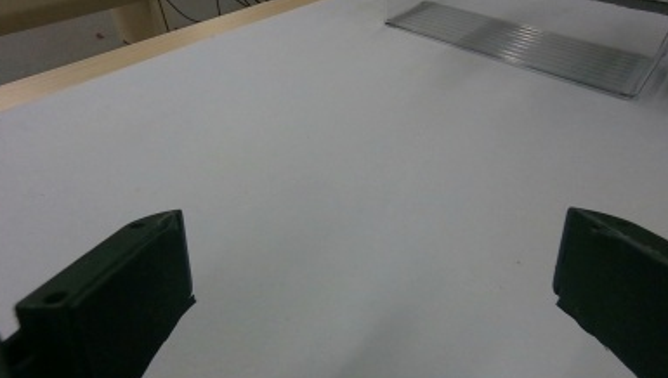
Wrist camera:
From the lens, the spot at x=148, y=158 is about 25.5 centimetres away.
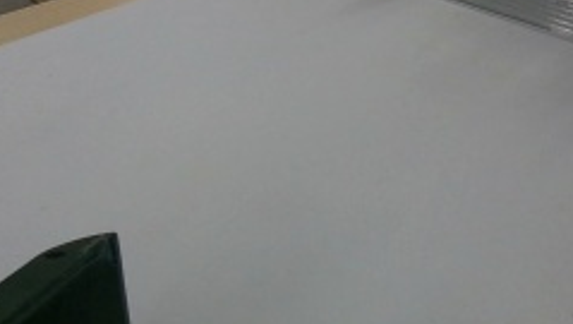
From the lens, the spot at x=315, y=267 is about 20.7 centimetres away.
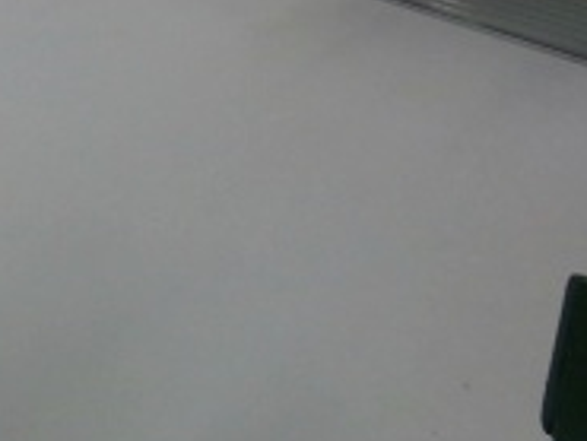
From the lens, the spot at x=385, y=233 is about 25.5 centimetres away.
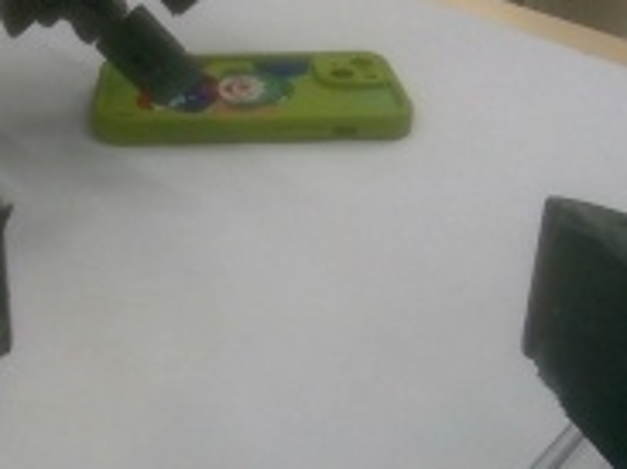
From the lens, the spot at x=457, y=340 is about 25.7 centimetres away.
